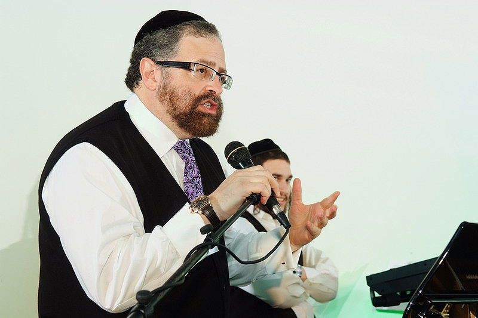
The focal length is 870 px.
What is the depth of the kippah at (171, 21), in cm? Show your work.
Edge pixels: (134, 42), (203, 18)
Actual size ~ 15.6 cm
Size in the image = sqrt((203 - 134)**2 + (42 - 18)**2) = 73 px
Depth = focal length * actual size / size in the image = 870 * 15.6 / 73 = 185.9 cm
